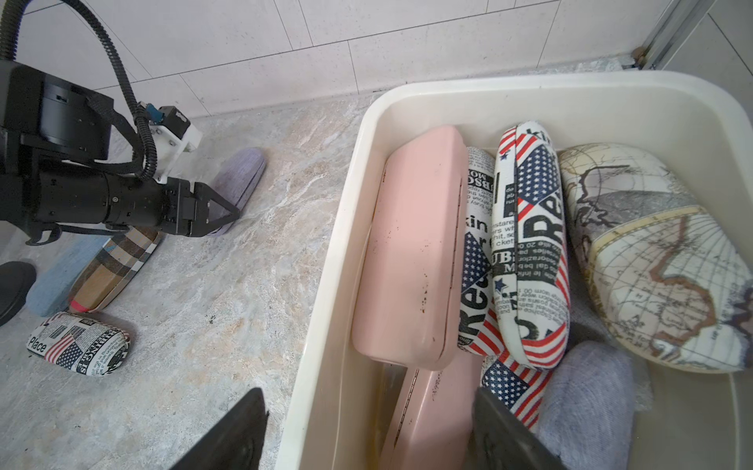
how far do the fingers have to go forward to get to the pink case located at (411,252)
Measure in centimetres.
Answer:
It's 9.1 centimetres.
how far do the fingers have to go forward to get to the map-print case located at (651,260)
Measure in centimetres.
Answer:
It's 5.8 centimetres.
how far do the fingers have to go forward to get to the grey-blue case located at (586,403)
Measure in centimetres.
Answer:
It's 2.4 centimetres.
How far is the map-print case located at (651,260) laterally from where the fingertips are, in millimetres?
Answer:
147 millimetres to the right to line up with the map-print case located at (651,260).
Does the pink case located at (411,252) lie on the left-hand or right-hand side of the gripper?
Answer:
For the pink case located at (411,252), it's right.
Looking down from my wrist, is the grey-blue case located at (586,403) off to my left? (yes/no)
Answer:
No.
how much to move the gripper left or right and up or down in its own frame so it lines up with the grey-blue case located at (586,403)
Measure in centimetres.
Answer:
The in-plane displacement from the gripper axis to the grey-blue case located at (586,403) amounts to 11.1 centimetres to the right and 3.5 centimetres down.
